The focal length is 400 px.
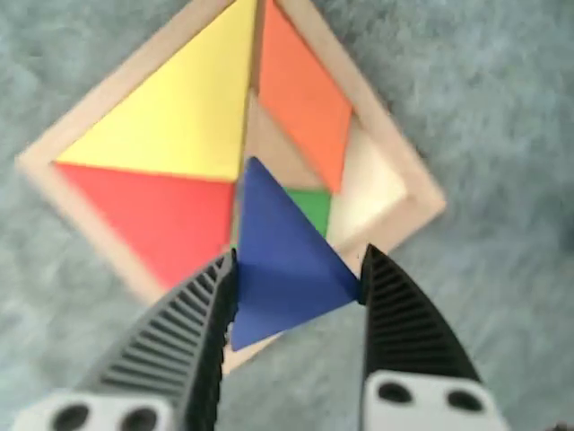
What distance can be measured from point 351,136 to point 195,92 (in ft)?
0.184

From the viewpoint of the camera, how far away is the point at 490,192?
0.153 meters

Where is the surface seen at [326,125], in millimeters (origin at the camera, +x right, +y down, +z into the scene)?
(15, -33, 143)

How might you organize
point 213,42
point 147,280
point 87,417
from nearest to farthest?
1. point 87,417
2. point 213,42
3. point 147,280

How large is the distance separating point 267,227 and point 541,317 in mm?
126

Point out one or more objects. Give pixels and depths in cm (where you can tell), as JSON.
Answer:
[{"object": "green square", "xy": [310, 207]}, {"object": "red triangle", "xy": [152, 215], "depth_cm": 14.8}, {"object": "dark blue triangle", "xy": [282, 260], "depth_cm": 11.6}, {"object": "tray", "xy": [117, 94], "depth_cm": 13.9}, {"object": "yellow triangle", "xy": [187, 108], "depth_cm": 14.0}]

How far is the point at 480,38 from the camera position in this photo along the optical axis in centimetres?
14.0

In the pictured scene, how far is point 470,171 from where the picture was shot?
5.95 inches

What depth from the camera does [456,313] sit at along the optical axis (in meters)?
0.165

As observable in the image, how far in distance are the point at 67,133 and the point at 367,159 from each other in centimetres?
10.7

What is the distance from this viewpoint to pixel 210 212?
0.147 m

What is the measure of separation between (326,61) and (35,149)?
0.353 ft

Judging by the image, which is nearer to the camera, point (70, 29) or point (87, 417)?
point (87, 417)

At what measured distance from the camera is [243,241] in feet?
0.385

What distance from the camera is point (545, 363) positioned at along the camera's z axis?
170 mm

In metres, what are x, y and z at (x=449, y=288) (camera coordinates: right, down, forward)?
(0.065, 0.028, 0.162)

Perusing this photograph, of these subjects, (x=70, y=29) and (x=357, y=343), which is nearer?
(x=70, y=29)

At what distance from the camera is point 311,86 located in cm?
14.0
